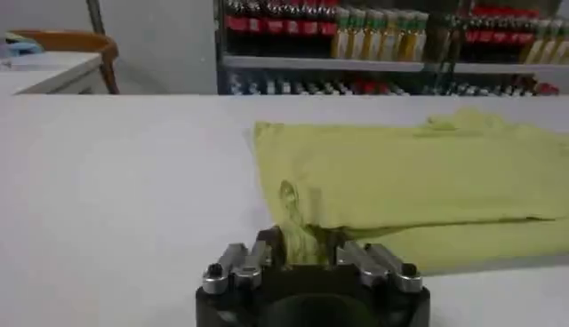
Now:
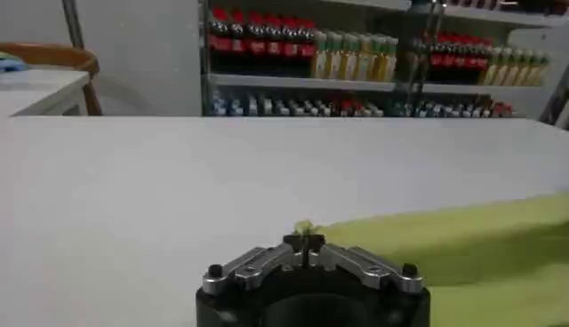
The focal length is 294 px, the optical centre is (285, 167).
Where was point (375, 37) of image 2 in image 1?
[403, 13]
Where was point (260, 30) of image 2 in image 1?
[277, 8]
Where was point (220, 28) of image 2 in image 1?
[236, 7]
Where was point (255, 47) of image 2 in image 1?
[273, 26]
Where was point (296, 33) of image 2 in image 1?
[316, 10]
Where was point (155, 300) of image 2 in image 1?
[121, 294]
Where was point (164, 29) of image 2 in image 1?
[183, 12]
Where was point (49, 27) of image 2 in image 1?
[72, 14]
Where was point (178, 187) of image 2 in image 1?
[171, 167]
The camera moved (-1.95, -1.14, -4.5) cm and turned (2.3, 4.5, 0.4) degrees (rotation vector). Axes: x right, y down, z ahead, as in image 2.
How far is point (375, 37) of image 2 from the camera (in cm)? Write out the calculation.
In image 1: (403, 13)
Lens distortion: small
With the camera's turn undone = (403, 13) rotated by (-2.3, -4.5, -0.4) degrees = (374, 31)
Shift in y = 31 - 37 = -6 px, too small to triangulate
Depth ≈ 136.2 cm
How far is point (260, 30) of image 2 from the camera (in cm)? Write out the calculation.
In image 1: (277, 8)
Lens distortion: small
With the camera's turn undone = (277, 8) rotated by (-2.3, -4.5, -0.4) degrees = (253, 22)
Shift in y = 22 - 30 = -8 px, too small to triangulate
Depth ≈ 121.0 cm
